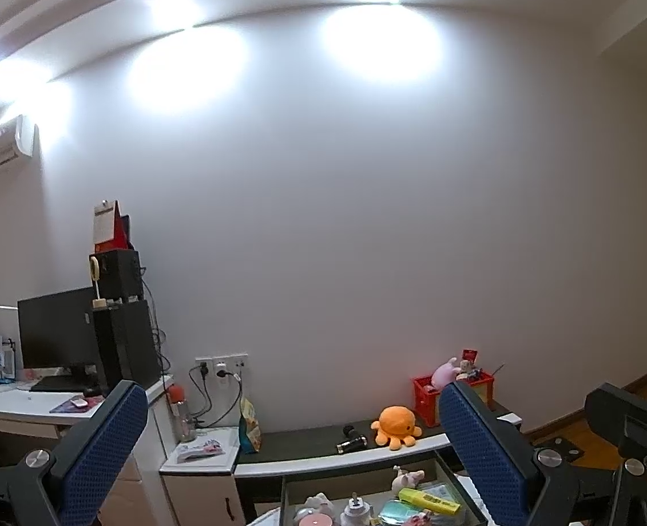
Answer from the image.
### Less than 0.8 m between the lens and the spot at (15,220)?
no

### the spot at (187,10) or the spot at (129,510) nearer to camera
the spot at (129,510)

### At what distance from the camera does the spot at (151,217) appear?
1.47 m

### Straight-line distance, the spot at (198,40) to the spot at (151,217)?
1.00 m

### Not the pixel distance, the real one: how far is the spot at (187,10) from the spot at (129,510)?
2.28 m

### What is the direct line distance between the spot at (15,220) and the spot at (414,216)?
2.15 m

